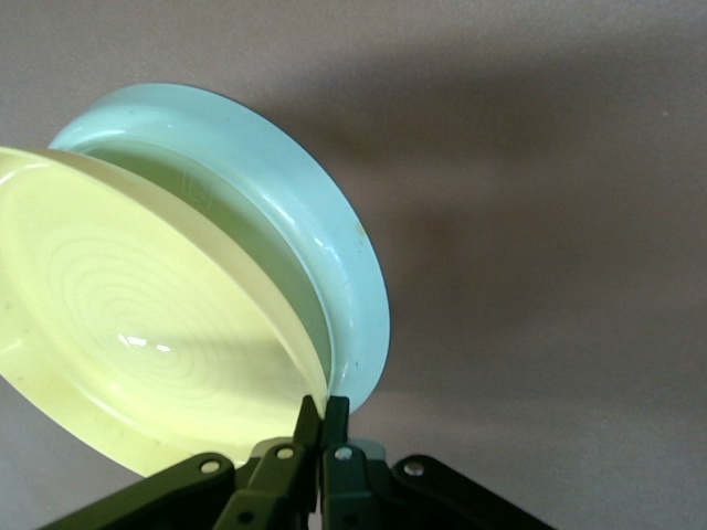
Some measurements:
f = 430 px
(1) Tell me the distance from the viewpoint to point (475, 375).
Solution: Approximately 16.9 centimeters.
(2) Find the difference in distance from the camera, point (435, 160) versus point (242, 490).
Solution: Point (435, 160) sits 4.3 centimeters further back.
(3) Quick one: depth of point (168, 391)?
Solution: 18.7 centimeters from the camera.
(4) What's the depth of point (244, 30) in this frame?
Solution: Maybe 14.1 centimeters.
(5) If I drew a straight line from point (244, 30) to point (52, 36), how long would it be?
Solution: Around 9.3 centimeters.
(6) How far from the camera would you say point (482, 283) is?
Solution: Maybe 15.1 centimeters.
(7) How far back from the lens is point (52, 36)?
Solution: I'd estimate 17.2 centimeters.
